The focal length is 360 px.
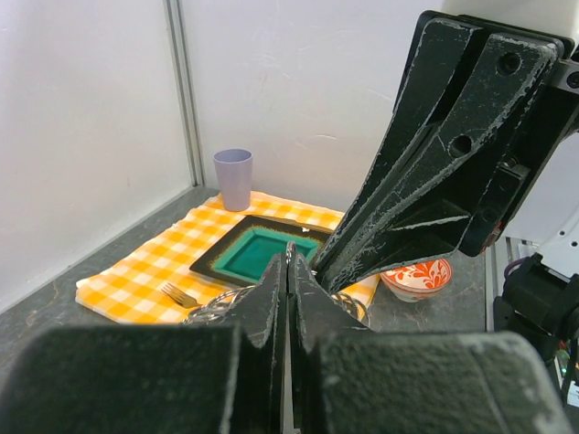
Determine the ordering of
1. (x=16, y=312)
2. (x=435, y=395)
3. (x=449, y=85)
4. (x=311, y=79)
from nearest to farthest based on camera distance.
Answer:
(x=435, y=395), (x=449, y=85), (x=16, y=312), (x=311, y=79)

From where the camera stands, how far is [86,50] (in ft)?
2.10

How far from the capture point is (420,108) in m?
0.15

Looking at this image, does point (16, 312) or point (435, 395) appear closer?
point (435, 395)

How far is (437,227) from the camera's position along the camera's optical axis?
0.18m

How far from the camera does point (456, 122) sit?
13.9 cm

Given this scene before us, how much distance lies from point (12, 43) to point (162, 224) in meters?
0.40

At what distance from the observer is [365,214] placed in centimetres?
15.2

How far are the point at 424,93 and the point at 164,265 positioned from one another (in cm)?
61.0

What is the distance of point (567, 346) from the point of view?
495mm

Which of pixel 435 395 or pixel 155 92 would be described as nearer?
pixel 435 395

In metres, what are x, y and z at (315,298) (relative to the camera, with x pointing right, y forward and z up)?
(0.007, 0.098, -0.022)

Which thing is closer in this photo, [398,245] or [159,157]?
[398,245]

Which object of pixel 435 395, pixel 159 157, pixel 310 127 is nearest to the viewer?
pixel 435 395

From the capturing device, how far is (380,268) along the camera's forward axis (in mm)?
169

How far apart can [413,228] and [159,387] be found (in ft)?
0.53

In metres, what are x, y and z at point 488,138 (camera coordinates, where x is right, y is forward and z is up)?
(0.075, 0.134, 0.030)

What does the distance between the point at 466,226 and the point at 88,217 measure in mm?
729

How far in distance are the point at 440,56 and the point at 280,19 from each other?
66.9cm

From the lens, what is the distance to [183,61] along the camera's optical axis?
0.84 metres

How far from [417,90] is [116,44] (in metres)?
0.72

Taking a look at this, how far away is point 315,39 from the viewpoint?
70.7 cm

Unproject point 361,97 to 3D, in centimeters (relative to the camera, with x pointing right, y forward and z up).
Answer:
(14.6, 72.1, 24.2)
